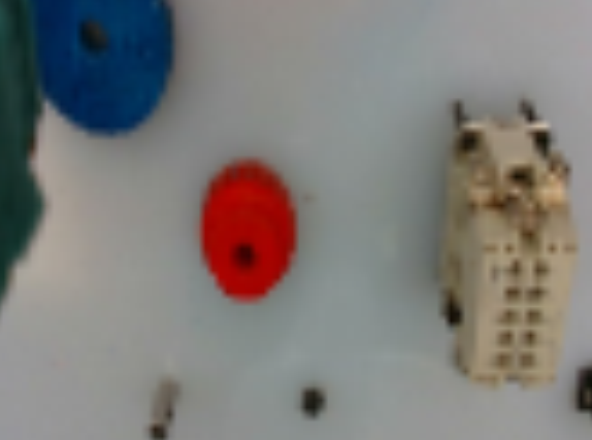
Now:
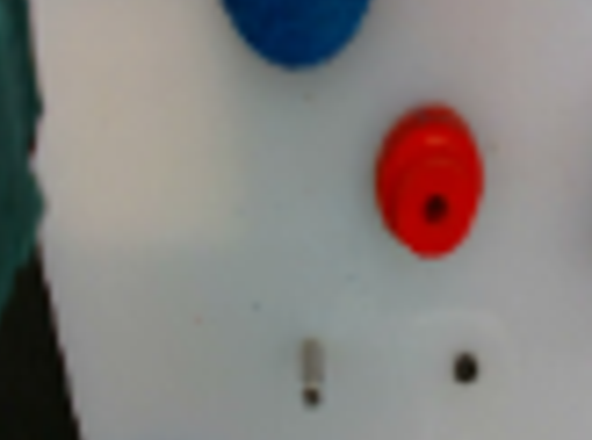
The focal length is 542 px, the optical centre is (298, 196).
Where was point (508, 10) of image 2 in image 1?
out of view
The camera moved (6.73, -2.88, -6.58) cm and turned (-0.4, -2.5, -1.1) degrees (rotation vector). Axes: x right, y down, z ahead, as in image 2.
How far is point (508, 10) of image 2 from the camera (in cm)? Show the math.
Same point in image 1: out of view, so can't triangulate
Depth ≈ 34.9 cm
